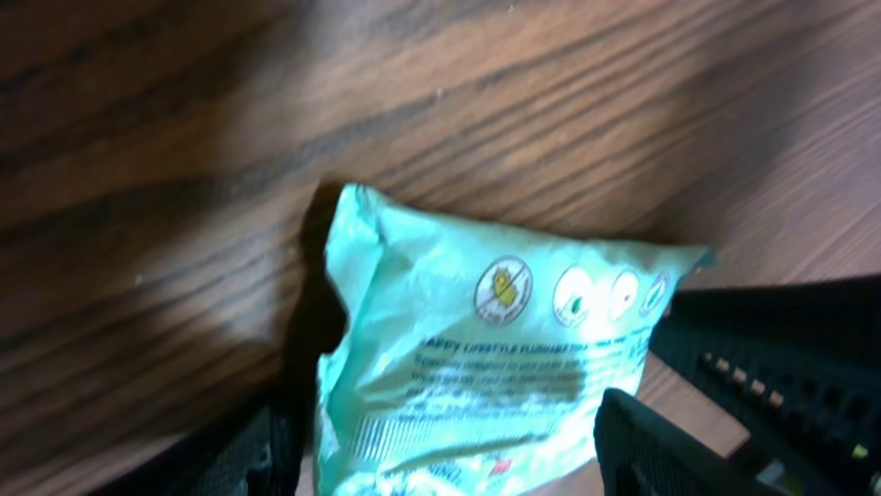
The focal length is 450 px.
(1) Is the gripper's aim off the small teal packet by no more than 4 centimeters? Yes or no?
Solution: Yes
